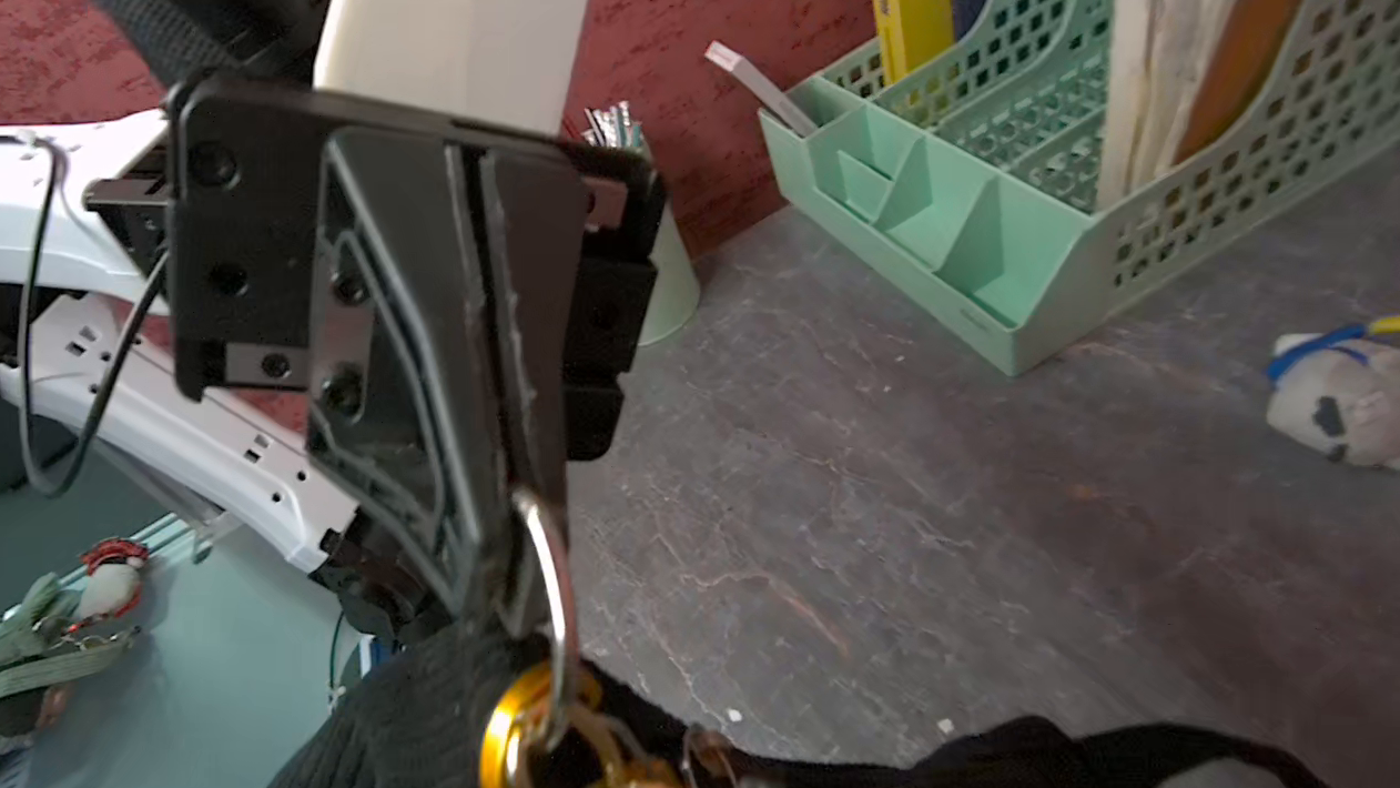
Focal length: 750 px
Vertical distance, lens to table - 43.4 centimeters
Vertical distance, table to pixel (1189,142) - 9.9 centimeters
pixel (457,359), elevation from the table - 37.7 centimeters
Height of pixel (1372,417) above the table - 4.4 centimeters
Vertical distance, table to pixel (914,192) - 4.9 centimeters
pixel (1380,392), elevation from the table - 5.3 centimeters
